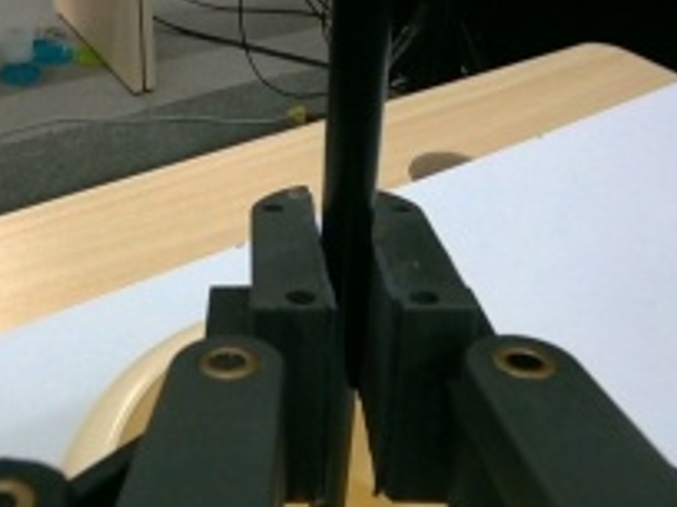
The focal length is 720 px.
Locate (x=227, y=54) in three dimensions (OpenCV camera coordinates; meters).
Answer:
(-0.313, -0.559, 1.968)

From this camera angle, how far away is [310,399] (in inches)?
3.30

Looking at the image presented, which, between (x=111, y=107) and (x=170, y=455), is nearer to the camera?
(x=170, y=455)

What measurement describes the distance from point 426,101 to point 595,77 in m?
0.138

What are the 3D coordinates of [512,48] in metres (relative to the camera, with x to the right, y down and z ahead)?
(0.314, -0.375, 1.315)

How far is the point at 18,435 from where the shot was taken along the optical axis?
240 mm

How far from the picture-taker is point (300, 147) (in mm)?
425

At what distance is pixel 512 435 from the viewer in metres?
0.065

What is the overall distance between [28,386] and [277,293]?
0.205 m

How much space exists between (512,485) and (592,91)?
0.499m

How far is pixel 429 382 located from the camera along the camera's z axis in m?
0.084

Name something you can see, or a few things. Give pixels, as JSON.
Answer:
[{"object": "smooth stick", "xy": [353, 101]}]

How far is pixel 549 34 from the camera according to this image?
4.053ft

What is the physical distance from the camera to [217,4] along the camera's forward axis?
2216mm

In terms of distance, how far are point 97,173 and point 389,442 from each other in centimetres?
152.9

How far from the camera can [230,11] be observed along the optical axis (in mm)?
2181

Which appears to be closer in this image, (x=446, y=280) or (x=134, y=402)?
(x=446, y=280)

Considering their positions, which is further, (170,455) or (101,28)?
(101,28)
